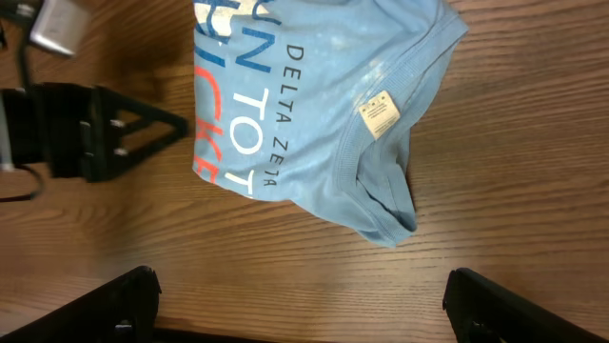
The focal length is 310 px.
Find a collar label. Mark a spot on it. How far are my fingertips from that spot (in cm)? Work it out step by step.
Where the fingertips would meet: at (301, 283), depth ≈ 9.5 cm
Collar label: at (381, 114), depth ≈ 26.9 cm
Forward = object depth - fingertip depth = 26.9 - 9.5 = 17.4 cm
Right of the fingertips ≈ 6.9 cm
Down from the fingertips ≈ -8.3 cm
Total distance = sqrt(forward^2 + right^2 + down^2) = sqrt(17.4^2 + 6.9^2 + (-8.3)^2) = 20.5 cm
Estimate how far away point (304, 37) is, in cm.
26.5
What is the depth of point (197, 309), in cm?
44.2
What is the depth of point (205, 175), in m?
0.343
